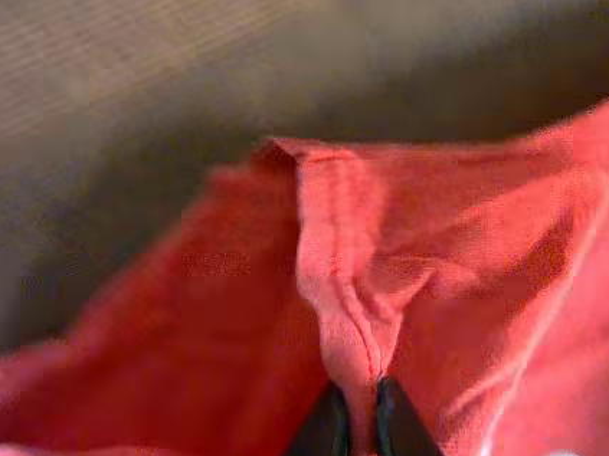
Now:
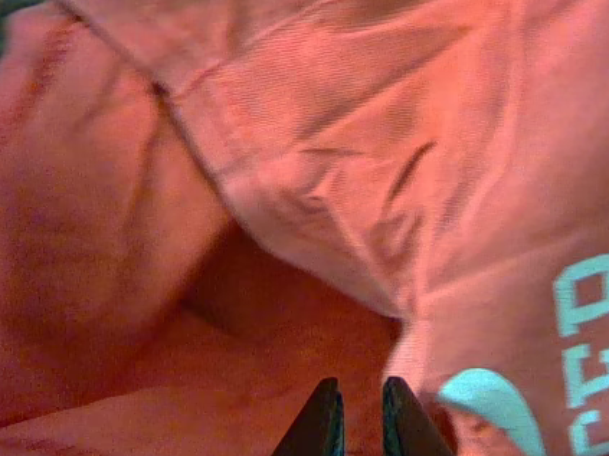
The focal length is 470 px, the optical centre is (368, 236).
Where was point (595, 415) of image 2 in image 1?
out of view
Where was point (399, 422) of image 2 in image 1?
on the gripper
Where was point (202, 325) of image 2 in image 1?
hidden
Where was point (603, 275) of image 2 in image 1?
out of view
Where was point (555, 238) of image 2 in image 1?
out of view
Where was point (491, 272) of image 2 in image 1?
[572, 363]
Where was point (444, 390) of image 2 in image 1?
out of view
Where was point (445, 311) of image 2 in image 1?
[533, 400]
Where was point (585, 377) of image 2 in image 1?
out of view
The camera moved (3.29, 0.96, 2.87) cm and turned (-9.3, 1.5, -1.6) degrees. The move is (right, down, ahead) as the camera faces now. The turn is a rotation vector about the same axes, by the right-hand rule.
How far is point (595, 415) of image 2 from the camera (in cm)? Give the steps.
In image 1: out of view, so can't triangulate
Depth ≈ 21.2 cm
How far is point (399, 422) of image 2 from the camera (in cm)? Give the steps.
In image 1: it moves with the camera, so can't triangulate
Depth ≈ 7.3 cm
